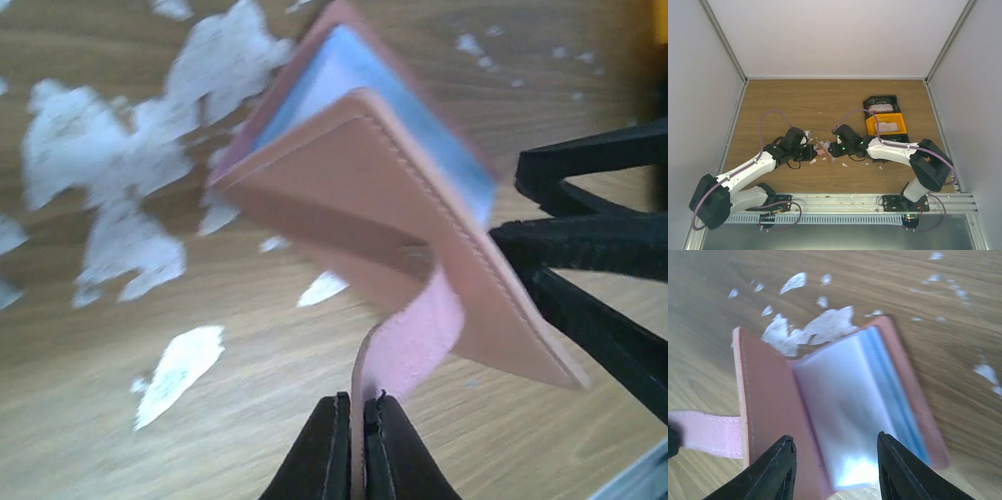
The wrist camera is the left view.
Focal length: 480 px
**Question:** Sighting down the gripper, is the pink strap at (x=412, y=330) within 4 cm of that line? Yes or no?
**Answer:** yes

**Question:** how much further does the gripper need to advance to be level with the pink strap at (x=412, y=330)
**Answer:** roughly 1.6 cm

